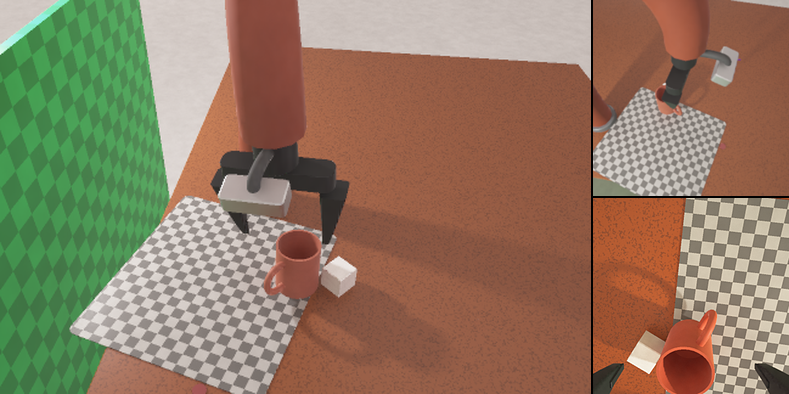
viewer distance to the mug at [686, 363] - 27.7 centimeters
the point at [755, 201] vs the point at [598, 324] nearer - The point at [755, 201]
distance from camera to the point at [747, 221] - 24.0 centimeters
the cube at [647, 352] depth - 25.6 centimeters
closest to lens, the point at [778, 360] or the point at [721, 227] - The point at [721, 227]
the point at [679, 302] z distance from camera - 27.2 centimeters
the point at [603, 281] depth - 27.2 centimeters
